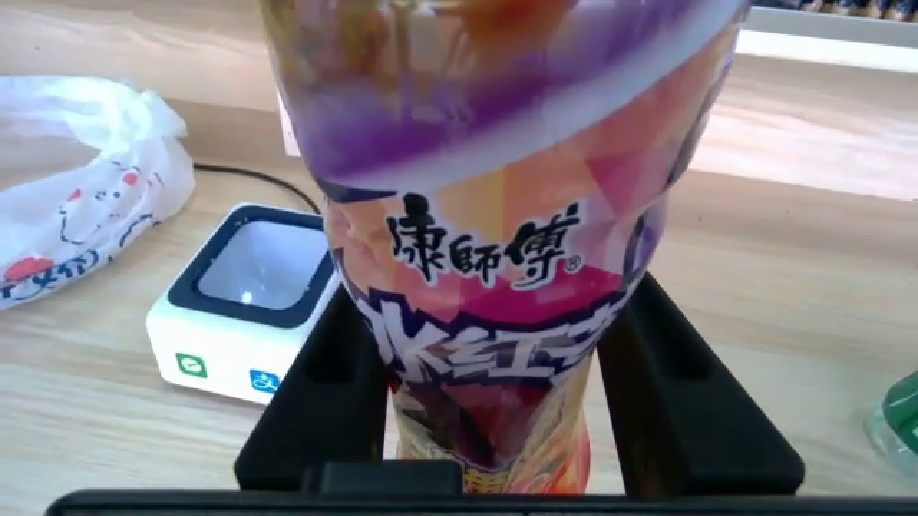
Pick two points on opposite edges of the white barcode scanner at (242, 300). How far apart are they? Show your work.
Physical size ~ 12.6 cm
Opposite edges: (191, 386), (296, 213)
Apparent size = sqrt((296 - 191)**2 + (386 - 213)**2) = 202 px
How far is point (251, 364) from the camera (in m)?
0.265
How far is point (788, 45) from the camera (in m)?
0.387
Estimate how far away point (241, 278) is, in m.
0.283
